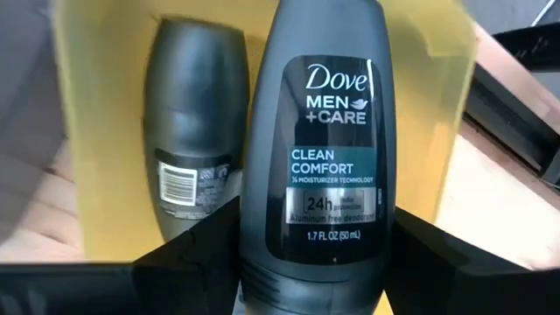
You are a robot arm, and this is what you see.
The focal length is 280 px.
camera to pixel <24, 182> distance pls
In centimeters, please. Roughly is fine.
15
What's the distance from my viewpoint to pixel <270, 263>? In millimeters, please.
71
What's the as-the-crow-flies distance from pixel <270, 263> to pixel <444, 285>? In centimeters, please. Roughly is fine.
4
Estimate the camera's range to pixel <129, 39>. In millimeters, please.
133
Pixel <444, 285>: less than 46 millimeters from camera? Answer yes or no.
no
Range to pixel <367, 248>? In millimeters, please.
72
